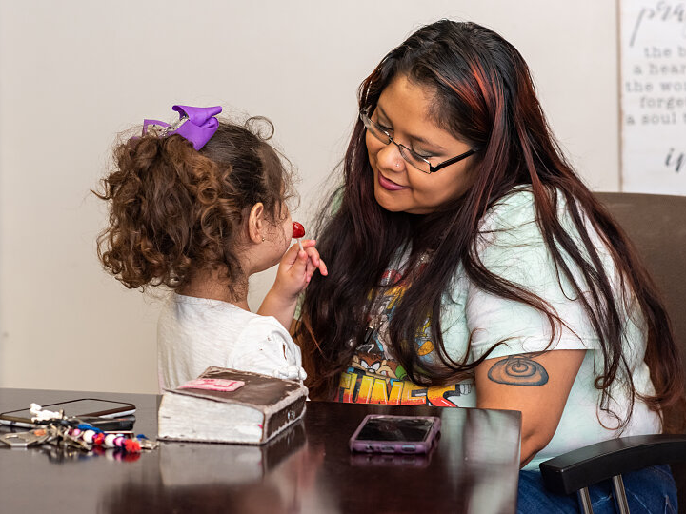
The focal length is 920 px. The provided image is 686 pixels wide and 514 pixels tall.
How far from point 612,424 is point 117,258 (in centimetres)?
82

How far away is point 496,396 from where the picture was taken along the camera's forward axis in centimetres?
131

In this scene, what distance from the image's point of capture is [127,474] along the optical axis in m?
0.82

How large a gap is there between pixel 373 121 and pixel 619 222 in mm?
563

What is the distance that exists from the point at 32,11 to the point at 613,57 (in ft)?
5.54

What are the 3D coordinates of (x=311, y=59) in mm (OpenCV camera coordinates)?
(-91, -563, 2633)

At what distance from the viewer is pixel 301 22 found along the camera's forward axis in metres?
2.63

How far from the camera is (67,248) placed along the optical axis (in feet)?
9.26

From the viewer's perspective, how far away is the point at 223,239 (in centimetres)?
143

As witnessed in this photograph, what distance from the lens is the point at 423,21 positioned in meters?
2.58

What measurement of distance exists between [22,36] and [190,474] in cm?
229

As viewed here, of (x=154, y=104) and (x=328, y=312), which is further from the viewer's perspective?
(x=154, y=104)

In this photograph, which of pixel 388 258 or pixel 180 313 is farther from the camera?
pixel 388 258

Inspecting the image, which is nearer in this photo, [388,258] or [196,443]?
[196,443]

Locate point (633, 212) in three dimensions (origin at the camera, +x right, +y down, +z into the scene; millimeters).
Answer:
(575, -88, 1814)

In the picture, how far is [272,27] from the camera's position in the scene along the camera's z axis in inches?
104

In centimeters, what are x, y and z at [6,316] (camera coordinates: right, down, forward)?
(-103, 18, 287)

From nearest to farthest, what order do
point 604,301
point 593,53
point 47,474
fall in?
point 47,474, point 604,301, point 593,53

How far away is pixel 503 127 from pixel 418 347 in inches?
15.3

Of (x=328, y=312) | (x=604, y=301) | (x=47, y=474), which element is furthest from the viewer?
(x=328, y=312)

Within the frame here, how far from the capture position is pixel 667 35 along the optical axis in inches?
98.3

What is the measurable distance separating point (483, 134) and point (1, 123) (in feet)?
5.91

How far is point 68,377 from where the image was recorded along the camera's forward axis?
112 inches
